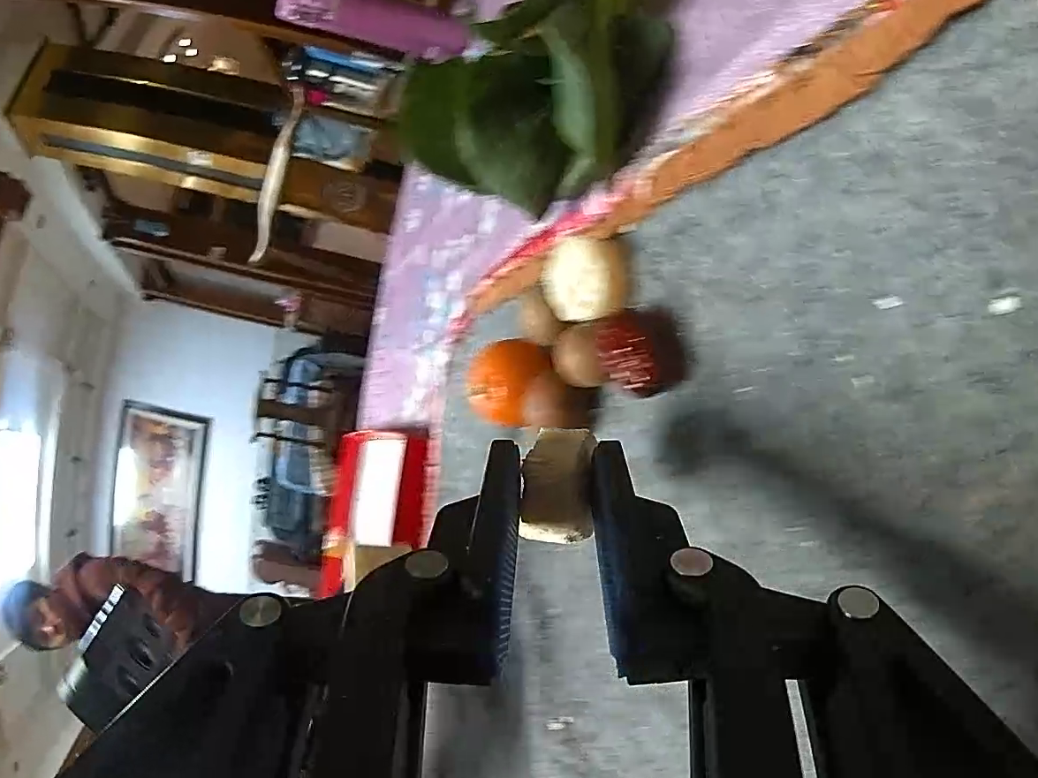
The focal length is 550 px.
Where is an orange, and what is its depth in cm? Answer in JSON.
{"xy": [503, 372], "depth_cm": 20.9}
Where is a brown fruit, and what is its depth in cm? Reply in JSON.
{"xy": [576, 352], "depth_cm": 17.9}
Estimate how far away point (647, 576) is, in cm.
7.7
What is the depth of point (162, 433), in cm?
435.3
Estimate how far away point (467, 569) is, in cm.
8.2
